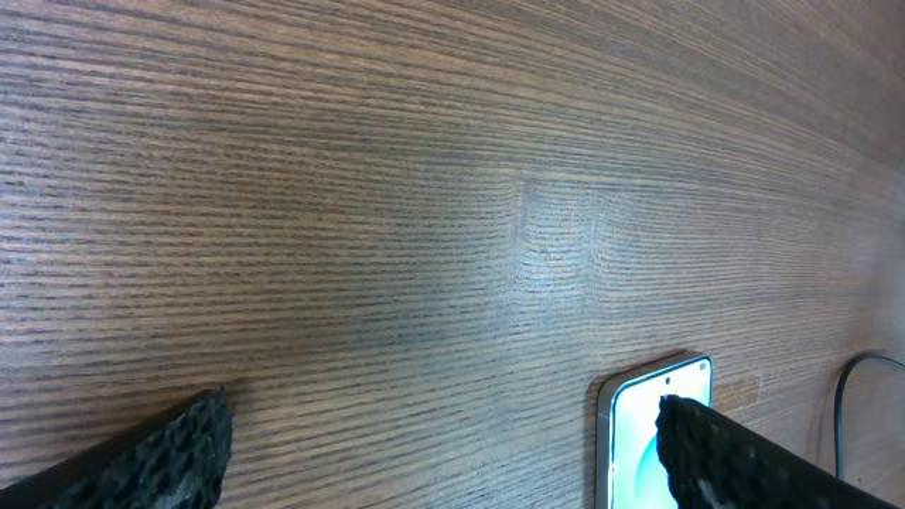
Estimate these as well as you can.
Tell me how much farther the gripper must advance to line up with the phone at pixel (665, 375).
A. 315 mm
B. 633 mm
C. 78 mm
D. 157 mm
C.

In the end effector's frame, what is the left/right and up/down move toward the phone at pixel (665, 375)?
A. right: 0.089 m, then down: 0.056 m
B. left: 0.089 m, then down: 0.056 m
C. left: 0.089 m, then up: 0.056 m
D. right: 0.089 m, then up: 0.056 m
A.

